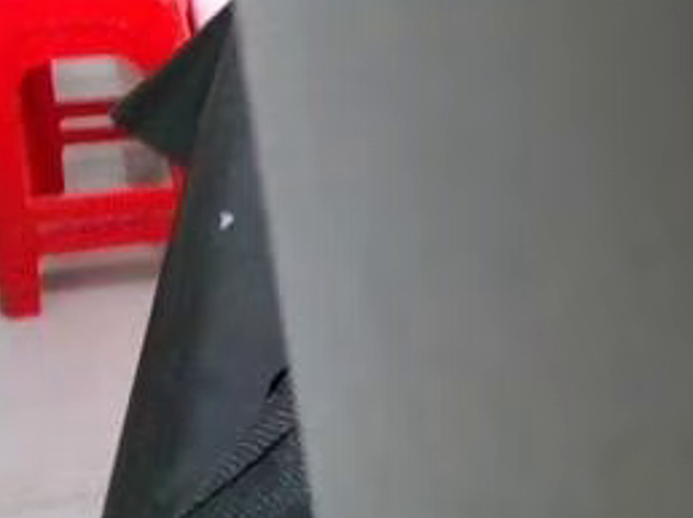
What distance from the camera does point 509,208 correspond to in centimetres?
4.8

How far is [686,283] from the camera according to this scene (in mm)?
45

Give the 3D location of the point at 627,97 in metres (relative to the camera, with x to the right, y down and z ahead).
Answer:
(0.011, -0.007, 0.043)

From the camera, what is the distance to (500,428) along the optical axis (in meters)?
0.053

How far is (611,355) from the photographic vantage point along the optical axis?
4.8cm

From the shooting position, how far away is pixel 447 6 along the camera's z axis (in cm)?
4.5

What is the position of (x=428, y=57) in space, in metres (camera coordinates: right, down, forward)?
(0.004, -0.009, 0.047)

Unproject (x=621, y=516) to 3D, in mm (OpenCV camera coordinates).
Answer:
(13, 12, 52)

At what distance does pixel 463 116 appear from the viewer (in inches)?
1.85

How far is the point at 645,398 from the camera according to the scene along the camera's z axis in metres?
0.049

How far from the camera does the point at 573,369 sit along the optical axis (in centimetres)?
5.0

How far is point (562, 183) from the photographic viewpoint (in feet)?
0.150
